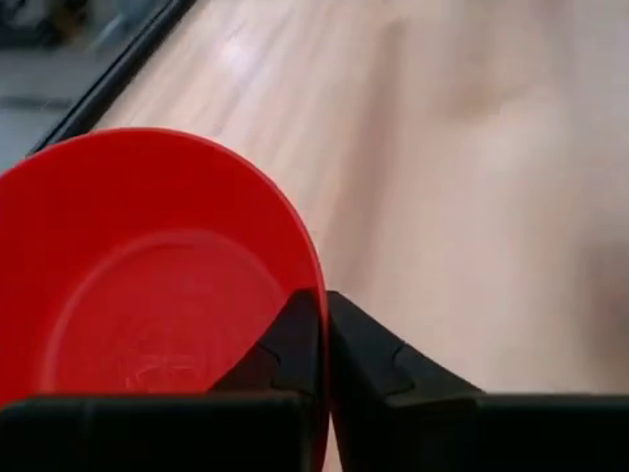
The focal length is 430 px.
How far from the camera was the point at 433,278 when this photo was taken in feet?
0.810

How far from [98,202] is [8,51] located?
3.229 meters

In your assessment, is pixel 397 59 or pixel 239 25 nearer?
pixel 397 59

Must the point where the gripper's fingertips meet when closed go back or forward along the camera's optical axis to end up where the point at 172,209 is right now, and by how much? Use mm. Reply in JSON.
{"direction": "forward", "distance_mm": 32}

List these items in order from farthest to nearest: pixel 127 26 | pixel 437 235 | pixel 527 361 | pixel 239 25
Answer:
pixel 127 26 > pixel 239 25 > pixel 437 235 > pixel 527 361

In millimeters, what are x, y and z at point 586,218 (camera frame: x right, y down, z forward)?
(159, -10, 262)

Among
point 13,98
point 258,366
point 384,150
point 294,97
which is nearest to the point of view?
point 258,366

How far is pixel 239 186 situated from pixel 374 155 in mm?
204

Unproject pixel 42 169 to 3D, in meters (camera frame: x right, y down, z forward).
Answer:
(-0.087, -0.021, 0.129)

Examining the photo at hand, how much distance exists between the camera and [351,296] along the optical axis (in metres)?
0.245

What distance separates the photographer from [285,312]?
0.298 ft

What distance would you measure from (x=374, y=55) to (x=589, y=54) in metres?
0.171

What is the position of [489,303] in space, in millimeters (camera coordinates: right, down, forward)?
(93, 36, 234)

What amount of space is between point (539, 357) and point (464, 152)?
0.149 meters

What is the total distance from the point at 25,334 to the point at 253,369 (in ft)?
0.384

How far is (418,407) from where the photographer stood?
2.02 inches

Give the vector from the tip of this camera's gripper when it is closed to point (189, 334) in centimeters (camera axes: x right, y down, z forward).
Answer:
(-4.3, 1.3, 3.0)

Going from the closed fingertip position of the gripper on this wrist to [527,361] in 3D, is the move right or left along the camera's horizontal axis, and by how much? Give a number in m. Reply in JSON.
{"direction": "right", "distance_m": 0.102}

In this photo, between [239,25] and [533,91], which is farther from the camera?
[239,25]

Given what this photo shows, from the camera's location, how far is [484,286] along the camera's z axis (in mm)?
241

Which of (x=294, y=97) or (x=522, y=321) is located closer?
(x=522, y=321)

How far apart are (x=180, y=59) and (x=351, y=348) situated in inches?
17.44

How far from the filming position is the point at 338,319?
0.286 feet

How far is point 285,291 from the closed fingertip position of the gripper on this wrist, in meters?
0.029

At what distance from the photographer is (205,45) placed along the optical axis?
451 mm

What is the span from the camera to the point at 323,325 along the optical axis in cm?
8.9

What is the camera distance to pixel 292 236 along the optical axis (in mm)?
114
